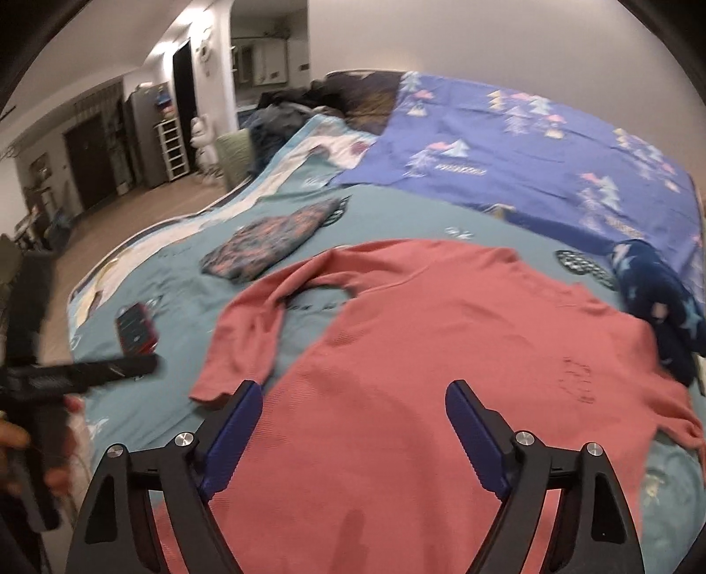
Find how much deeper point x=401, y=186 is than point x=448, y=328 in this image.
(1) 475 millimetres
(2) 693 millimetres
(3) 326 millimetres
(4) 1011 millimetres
(1) 475 millimetres
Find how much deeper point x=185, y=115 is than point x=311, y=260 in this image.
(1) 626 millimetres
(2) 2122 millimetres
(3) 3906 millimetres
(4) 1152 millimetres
(2) 2122 millimetres
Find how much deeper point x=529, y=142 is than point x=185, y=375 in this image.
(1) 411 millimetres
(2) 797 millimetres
(1) 411 millimetres
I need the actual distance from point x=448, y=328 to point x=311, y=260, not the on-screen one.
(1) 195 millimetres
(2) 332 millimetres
(1) 195 millimetres
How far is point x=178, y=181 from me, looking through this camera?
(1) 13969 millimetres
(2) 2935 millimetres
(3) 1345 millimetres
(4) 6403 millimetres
(2) 2935 millimetres
